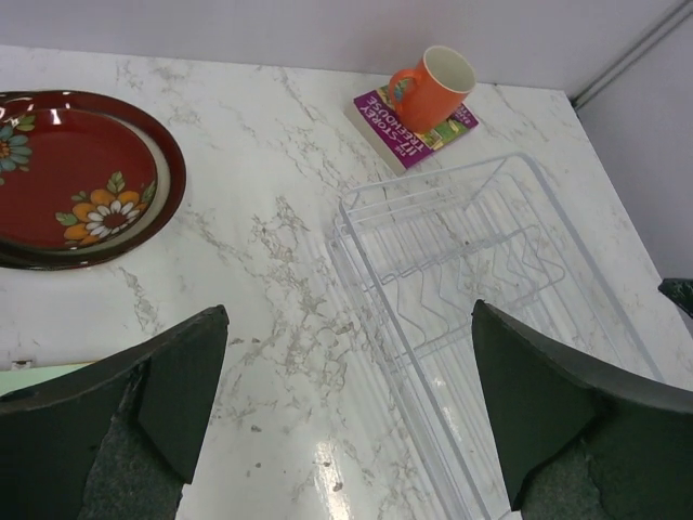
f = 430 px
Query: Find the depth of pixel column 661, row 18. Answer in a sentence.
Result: That's 76.0 cm.
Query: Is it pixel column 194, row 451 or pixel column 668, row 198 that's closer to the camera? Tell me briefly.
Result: Pixel column 194, row 451, I think.
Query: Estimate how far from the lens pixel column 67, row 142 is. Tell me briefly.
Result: Looks like 41.5 cm.
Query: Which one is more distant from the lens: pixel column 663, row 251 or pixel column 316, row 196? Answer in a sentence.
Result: Pixel column 663, row 251 is further.
